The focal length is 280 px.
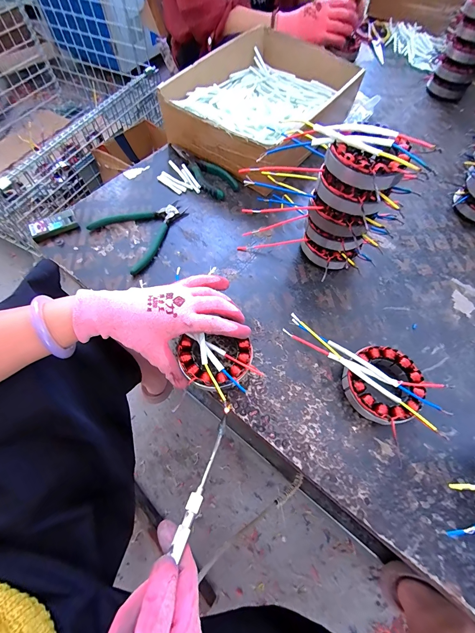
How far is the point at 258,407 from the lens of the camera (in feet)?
1.09

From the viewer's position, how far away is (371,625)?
0.64 metres

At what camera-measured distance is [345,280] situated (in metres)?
0.42

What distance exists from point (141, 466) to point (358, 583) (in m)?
0.60

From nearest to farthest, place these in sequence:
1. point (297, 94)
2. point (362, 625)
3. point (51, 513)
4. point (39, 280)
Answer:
point (51, 513), point (39, 280), point (297, 94), point (362, 625)

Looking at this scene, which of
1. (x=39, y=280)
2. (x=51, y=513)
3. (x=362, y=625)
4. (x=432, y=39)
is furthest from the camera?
(x=432, y=39)

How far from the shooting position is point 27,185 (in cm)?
84.2

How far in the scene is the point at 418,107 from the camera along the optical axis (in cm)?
64.7

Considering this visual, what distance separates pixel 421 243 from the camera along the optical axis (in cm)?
46.2

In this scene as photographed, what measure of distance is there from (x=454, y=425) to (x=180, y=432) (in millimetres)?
704

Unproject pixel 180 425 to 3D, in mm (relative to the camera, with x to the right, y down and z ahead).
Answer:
(-172, 332, 859)

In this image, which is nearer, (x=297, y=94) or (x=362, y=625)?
(x=297, y=94)

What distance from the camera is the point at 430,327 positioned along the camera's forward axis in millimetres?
390

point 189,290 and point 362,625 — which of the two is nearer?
point 189,290

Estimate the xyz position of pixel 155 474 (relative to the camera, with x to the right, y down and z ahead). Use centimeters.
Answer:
(-22.5, 43.3, 77.4)

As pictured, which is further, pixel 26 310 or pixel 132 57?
pixel 132 57

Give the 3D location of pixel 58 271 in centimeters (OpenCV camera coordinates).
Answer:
(-25.0, -6.3, 39.4)

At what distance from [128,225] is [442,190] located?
561 millimetres

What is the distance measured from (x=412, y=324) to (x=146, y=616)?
16.24 inches

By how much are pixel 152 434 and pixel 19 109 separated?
1523 millimetres

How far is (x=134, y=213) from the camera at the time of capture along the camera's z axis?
0.45m

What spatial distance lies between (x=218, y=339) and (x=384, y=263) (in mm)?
282

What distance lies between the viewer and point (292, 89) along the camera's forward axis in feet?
1.89
